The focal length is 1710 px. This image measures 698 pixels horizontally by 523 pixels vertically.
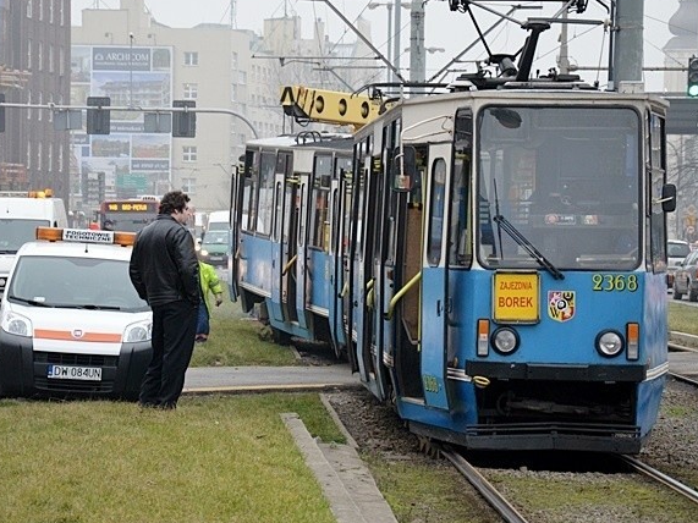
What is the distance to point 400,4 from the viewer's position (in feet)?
141

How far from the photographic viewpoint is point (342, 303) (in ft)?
61.5

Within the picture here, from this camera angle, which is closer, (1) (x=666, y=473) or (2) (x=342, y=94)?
(1) (x=666, y=473)

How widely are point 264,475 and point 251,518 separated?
1555 millimetres

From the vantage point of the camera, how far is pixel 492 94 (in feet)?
42.5

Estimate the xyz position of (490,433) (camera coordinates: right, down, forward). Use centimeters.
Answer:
(107, 129, 1289)

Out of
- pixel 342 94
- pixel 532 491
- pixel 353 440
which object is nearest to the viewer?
pixel 532 491

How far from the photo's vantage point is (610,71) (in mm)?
22488

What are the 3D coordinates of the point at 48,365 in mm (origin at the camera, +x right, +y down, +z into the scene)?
(-2833, 985, 16100)

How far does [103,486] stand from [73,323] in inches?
263

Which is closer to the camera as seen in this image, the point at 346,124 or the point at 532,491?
the point at 532,491

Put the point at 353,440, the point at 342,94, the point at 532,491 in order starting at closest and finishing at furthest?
the point at 532,491 → the point at 353,440 → the point at 342,94

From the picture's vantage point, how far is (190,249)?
14.7 m

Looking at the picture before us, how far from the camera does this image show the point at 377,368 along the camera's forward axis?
15050 mm

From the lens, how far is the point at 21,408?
14.6 meters

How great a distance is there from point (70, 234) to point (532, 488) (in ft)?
26.8

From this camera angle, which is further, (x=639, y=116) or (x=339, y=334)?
(x=339, y=334)

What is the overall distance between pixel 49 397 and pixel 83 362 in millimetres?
504

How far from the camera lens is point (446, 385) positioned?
12787mm

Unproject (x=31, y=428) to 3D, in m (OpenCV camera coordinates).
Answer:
(-2.41, 1.27, 12.97)

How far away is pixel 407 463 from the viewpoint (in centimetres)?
1333

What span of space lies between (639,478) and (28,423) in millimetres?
4697

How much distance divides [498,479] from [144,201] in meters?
43.8
